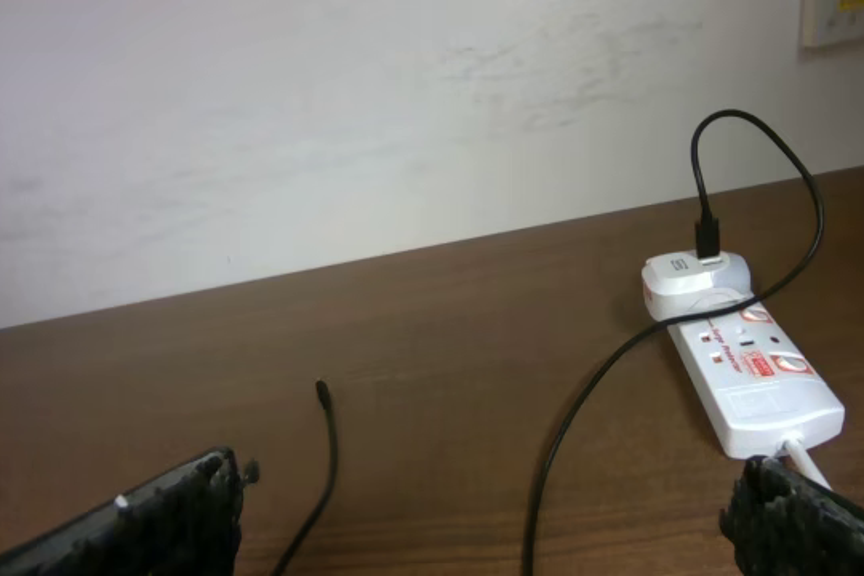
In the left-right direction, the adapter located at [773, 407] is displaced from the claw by 6.0 inches to the right.
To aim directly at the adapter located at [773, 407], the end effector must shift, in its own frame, down.
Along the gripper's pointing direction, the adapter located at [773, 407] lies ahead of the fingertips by 6.3 inches.
